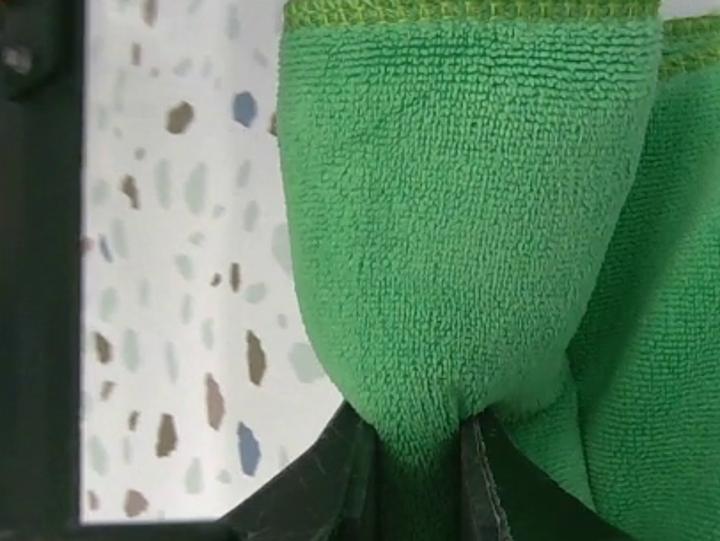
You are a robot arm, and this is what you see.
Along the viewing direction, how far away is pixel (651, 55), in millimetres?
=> 105 mm
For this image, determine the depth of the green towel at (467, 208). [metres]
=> 0.104 m
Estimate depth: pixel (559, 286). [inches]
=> 4.3 in
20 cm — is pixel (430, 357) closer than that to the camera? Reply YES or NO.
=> YES
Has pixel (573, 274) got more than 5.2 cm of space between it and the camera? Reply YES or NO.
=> YES
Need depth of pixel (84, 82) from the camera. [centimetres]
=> 36.5 cm
